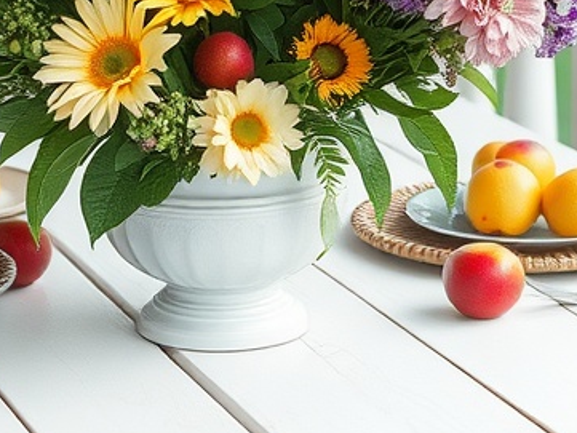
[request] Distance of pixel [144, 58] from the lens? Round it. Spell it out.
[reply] Two hundred thirty-one centimetres.
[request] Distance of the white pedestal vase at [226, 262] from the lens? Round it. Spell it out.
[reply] Two hundred forty-five centimetres.
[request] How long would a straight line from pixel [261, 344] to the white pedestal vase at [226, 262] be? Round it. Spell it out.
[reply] Eight centimetres.
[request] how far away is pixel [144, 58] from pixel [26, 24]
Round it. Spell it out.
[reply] Eleven centimetres.
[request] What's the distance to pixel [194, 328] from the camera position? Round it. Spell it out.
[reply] Two hundred forty-nine centimetres.
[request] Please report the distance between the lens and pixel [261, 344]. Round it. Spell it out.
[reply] Two hundred forty-eight centimetres.
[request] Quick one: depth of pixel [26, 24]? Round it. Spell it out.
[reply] Two hundred thirty-six centimetres.
